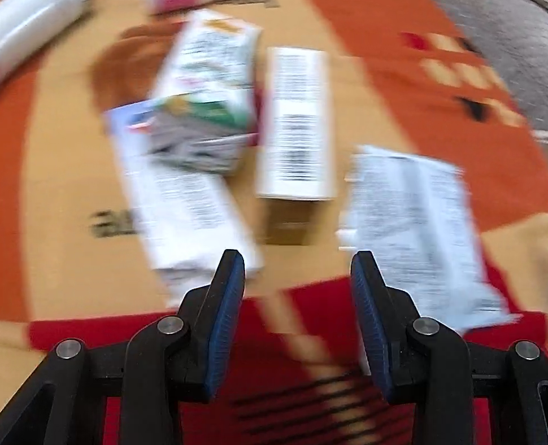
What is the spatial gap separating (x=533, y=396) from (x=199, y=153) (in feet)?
0.535

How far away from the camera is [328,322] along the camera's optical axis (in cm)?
17.0

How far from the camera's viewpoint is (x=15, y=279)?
15.9 centimetres

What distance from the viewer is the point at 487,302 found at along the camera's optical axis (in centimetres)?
15.1

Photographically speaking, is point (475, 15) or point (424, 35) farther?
point (475, 15)

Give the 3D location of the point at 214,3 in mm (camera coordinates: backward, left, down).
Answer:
(-284, 61, -208)

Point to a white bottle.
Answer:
(10, 34)

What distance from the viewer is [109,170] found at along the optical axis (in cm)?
19.6

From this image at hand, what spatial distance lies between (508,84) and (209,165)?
994mm

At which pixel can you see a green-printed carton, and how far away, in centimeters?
(211, 80), 16.4 centimeters

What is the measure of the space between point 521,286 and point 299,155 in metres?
0.171

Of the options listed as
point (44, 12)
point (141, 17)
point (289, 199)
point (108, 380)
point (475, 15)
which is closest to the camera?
point (108, 380)

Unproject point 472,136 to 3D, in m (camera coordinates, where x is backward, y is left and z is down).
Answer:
(-0.238, -0.157, -0.065)

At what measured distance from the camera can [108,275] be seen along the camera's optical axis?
169 mm

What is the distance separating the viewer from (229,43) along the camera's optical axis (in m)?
0.190

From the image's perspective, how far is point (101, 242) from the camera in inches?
6.95

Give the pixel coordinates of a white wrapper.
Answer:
(420,227)

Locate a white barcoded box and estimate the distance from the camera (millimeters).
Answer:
(295,125), 159 millimeters

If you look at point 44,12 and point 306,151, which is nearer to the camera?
point 306,151

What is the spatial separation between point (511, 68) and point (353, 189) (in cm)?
92.7

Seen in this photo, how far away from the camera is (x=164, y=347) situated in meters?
0.074
